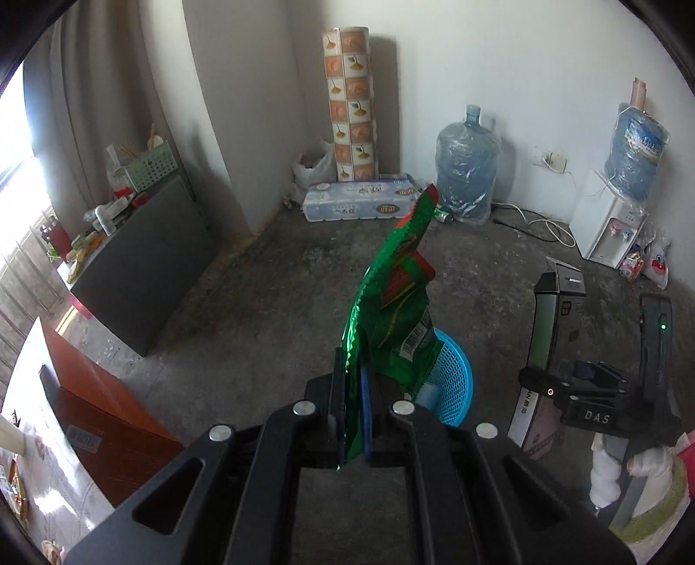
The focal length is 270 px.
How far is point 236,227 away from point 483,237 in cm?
104.6

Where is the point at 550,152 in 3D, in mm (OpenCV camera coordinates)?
(912, -631, 814)

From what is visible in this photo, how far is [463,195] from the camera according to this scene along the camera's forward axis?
3.149 ft

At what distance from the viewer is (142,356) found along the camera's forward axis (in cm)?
74.8

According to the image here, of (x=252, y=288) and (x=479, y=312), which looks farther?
(x=252, y=288)

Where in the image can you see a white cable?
(550,224)

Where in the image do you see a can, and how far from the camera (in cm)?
(443, 216), 100.1 cm

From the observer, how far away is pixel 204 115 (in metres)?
0.67

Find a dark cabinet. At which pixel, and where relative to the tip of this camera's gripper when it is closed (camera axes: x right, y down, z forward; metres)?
(143, 270), offset (-0.682, -0.110, 0.571)

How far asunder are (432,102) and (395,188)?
1.466ft

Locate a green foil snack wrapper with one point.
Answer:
[398,304]

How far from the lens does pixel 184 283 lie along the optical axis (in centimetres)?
89.4

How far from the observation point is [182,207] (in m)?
0.79

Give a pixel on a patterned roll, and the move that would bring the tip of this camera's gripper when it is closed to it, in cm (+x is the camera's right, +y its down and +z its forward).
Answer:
(352, 104), offset (1.8, -75.7, 71.4)

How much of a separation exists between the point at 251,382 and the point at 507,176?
1.34 m

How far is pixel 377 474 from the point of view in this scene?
51.2 cm

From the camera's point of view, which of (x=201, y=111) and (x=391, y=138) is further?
(x=391, y=138)

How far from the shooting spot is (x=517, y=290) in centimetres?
79.2

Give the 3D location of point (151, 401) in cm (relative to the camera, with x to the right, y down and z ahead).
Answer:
(-63.9, 35.3, 64.1)

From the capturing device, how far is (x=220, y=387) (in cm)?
67.6

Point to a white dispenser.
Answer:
[608, 226]

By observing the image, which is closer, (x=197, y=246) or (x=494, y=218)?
(x=197, y=246)

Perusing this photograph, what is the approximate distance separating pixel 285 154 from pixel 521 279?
1.14m
